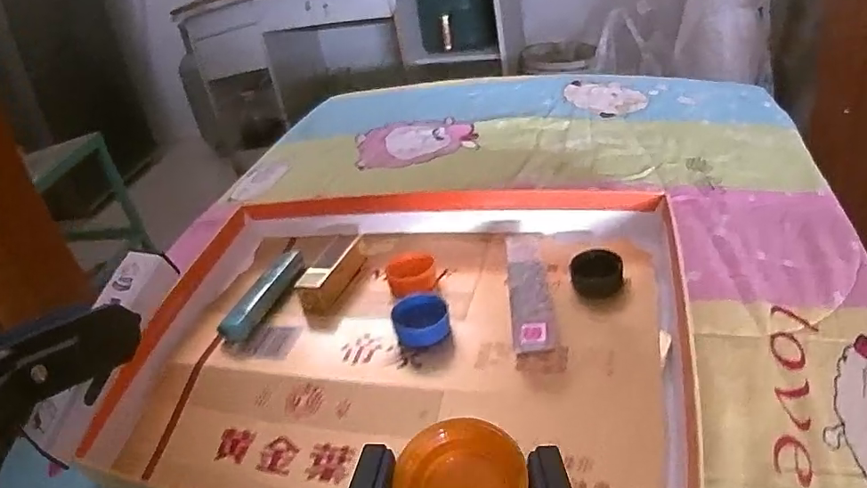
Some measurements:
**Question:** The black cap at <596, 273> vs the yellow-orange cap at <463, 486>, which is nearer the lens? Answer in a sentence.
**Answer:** From the camera's viewpoint, the closer of the black cap at <596, 273> and the yellow-orange cap at <463, 486> is the yellow-orange cap.

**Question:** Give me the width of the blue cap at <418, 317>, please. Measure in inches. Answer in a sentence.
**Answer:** The true width of the blue cap at <418, 317> is 1.2 inches.

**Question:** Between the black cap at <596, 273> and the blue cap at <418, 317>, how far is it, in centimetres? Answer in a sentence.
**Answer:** A straight line from the blue cap at <418, 317> to the black cap at <596, 273> would be 10.0 centimetres long.

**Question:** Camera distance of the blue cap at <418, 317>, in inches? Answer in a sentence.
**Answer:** From the viewpoint of this photo, the blue cap at <418, 317> is 11.3 inches away.

